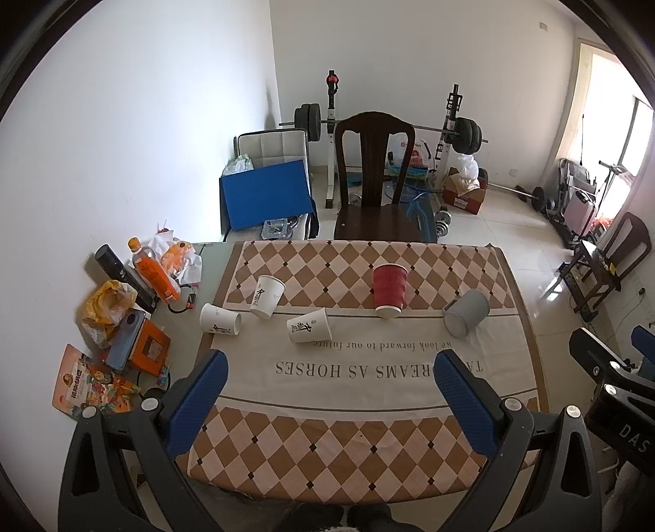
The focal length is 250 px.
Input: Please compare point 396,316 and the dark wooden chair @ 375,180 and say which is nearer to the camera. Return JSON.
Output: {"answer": "point 396,316"}
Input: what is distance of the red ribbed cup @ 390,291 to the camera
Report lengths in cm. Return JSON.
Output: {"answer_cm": 57.4}
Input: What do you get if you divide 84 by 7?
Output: 12
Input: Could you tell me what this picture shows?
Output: It shows several paper cups on a covered table between two black gripper arms, with dark wooden chairs and exercise equipment in the room behind.
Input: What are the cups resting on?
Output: They are on a table covered with a brown and beige diamond-patterned cloth.
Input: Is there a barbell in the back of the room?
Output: Yes, a barbell sits on a rack near the back wall.
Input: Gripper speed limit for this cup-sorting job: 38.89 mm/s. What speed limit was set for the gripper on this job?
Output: The gripper speed limit is 38.89 mm/s.
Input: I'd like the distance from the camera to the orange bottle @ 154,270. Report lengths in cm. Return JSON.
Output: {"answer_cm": 53.0}
